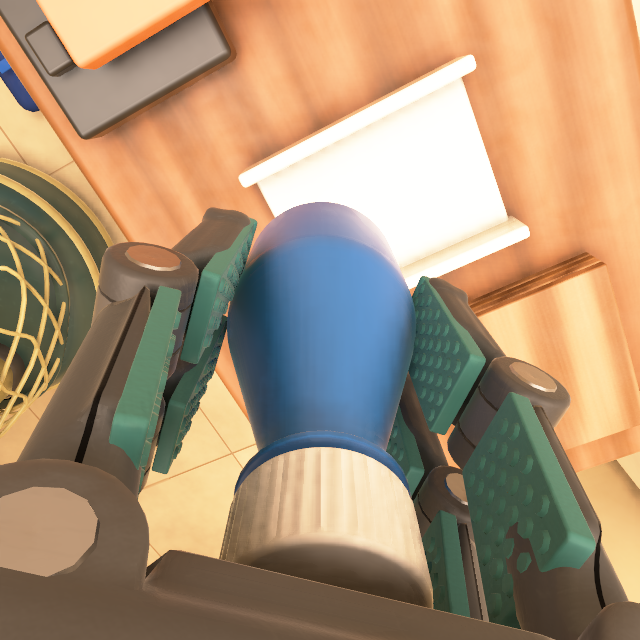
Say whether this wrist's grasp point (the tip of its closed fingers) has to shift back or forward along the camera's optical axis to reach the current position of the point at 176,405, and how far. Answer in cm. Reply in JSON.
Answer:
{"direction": "back", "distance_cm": 2.7}

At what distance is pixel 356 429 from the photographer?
80 mm

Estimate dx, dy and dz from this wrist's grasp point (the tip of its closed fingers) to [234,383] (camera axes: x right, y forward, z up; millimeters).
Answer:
(-76, 320, -49)

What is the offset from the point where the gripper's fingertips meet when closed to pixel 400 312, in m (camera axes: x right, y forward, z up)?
(0.021, -0.012, 0.011)

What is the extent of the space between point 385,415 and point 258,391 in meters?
0.03

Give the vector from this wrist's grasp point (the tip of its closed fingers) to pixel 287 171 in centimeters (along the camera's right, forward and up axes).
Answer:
(-2.2, 23.0, 11.7)

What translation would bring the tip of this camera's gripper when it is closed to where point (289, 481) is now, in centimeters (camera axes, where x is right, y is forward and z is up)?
(-0.2, -6.5, -1.2)

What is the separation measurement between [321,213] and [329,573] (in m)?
0.11

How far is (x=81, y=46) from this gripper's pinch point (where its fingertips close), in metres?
0.26

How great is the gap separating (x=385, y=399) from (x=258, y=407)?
0.02 meters

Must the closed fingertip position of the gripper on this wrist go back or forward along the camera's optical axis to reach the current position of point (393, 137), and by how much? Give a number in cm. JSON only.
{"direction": "forward", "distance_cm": 22.0}

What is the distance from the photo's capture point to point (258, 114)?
35.2 cm

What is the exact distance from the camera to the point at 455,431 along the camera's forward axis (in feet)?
0.33

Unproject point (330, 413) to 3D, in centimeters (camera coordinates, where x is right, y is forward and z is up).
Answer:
(0.2, 8.1, -1.5)

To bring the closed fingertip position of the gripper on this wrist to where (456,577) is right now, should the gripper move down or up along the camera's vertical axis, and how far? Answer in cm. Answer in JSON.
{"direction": "down", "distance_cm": 3.6}

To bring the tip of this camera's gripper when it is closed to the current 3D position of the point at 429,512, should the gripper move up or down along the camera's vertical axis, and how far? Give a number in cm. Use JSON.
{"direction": "down", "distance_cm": 3.2}

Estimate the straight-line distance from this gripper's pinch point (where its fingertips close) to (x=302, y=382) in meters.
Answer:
0.04

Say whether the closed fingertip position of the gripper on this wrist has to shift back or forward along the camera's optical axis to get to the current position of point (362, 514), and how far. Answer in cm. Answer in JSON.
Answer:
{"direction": "back", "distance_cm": 6.9}

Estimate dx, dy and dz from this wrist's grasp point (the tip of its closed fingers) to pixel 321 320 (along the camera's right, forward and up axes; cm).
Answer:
(0.3, -2.9, 0.9)

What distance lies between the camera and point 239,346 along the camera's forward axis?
112 mm
